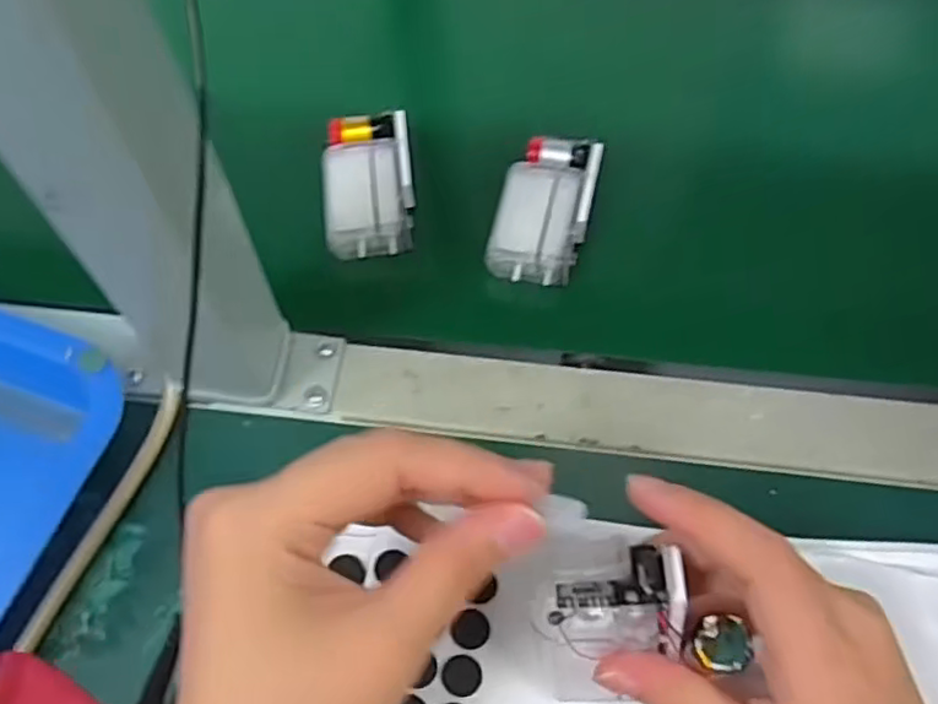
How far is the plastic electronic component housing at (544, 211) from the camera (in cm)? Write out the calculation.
Endpoints: (564, 138), (524, 282)
Physical size ≈ 7.3 cm
Size in the image = √((564 − 524)² + (282 − 138)²) = 149 px
Focal length ≈ 760 px
Depth = focal length × physical size ÷ size in the image = 760 × 7.3 ÷ 149 = 37.2 cm
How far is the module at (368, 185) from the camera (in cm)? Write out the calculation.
Endpoints: (362, 115), (373, 257)
Physical size ≈ 7.1 cm
Size in the image = √((373 − 362)² + (257 − 115)²) = 142 px
Depth = focal length × physical size ÷ size in the image = 760 × 7.1 ÷ 142 = 38.0 cm
